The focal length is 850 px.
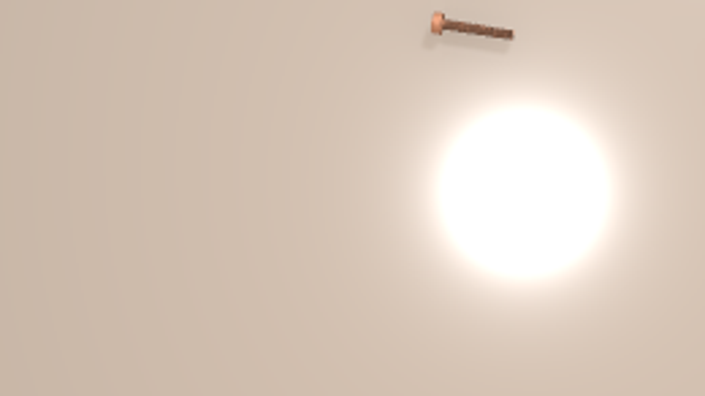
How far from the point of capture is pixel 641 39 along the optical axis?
14.03 inches

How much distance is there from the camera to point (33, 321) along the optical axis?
408mm

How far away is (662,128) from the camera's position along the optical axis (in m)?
0.351

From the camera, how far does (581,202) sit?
35.7cm

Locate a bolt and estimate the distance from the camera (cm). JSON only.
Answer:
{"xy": [467, 28], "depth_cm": 36.8}

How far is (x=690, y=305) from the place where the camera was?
1.128ft
